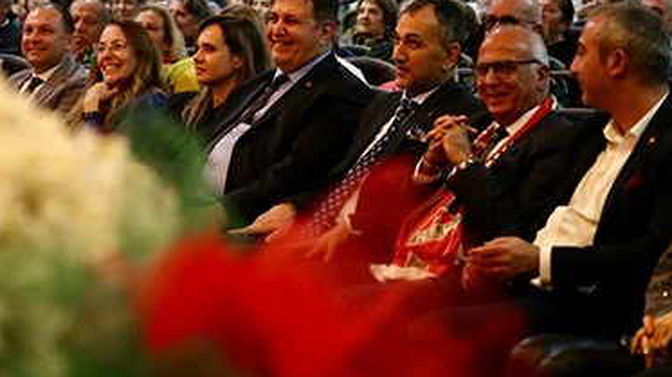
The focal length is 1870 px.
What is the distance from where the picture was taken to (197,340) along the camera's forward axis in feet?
4.07

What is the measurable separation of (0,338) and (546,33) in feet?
24.0

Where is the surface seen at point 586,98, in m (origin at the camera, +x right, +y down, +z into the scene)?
(0.59, -0.21, 4.40)

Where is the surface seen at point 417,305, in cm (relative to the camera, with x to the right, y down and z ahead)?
(19, 27, 437)

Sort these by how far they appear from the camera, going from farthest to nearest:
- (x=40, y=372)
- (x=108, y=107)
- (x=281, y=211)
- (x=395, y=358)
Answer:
(x=108, y=107) > (x=281, y=211) > (x=395, y=358) > (x=40, y=372)

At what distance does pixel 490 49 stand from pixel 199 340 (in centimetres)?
370

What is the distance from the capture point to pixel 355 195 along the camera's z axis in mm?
5425

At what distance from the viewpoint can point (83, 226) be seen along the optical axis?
4.12 feet

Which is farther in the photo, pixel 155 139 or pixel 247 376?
pixel 155 139

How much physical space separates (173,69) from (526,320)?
3723 mm

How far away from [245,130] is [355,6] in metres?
5.35

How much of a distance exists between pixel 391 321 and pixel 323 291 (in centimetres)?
15

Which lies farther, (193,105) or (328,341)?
(193,105)

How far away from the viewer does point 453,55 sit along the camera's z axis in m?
5.49

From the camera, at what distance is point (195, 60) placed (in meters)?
6.52

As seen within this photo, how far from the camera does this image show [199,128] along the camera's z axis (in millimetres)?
6266

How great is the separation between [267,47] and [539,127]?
1.94 meters

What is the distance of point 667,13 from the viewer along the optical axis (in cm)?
812

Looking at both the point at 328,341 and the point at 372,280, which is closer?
the point at 328,341

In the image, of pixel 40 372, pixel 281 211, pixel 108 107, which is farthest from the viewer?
pixel 108 107

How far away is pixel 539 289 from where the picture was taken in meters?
4.44

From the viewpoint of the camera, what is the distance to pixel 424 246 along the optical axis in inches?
193

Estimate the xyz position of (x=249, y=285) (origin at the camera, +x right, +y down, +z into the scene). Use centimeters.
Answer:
(-6, 7, 126)
